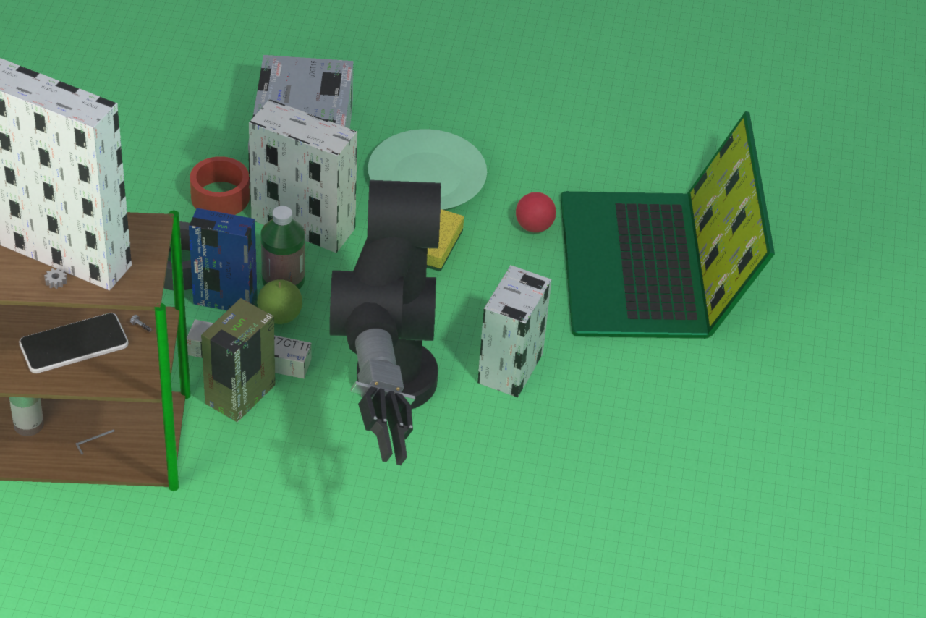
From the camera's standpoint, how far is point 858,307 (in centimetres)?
342.7

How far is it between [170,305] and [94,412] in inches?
9.85

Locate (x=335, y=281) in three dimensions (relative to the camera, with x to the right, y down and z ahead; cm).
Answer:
(-18.2, -3.9, 302.8)

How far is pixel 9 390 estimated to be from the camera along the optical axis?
2.96 m

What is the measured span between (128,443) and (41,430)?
132mm

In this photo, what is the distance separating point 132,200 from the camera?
3.51 meters

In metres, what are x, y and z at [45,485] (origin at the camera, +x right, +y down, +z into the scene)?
(-0.607, 0.258, 3.094)

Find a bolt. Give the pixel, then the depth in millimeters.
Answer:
(137, 321), 3047 millimeters

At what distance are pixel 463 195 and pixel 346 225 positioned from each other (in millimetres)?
218

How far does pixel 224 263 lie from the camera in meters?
3.27

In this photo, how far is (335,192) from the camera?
3355 millimetres

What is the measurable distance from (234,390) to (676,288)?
749 mm

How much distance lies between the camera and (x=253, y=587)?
9.806ft

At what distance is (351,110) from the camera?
3.66 meters

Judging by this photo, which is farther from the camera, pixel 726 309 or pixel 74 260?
pixel 726 309

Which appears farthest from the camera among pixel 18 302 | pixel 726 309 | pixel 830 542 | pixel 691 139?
pixel 691 139

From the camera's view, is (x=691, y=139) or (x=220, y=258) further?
(x=691, y=139)

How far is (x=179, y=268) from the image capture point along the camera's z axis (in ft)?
9.90

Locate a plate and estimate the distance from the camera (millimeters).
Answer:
[431,163], 3603 millimeters
